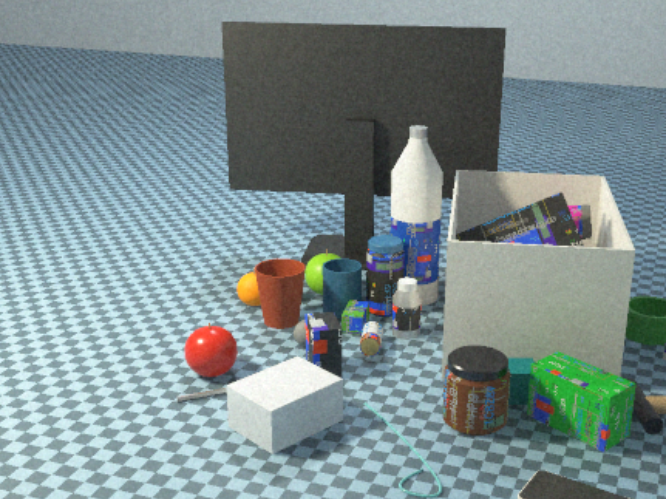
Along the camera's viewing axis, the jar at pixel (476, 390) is 1.21m out.
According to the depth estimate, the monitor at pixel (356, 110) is 1.79m from the camera.
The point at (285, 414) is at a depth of 1.20m.
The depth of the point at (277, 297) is 1.54m.
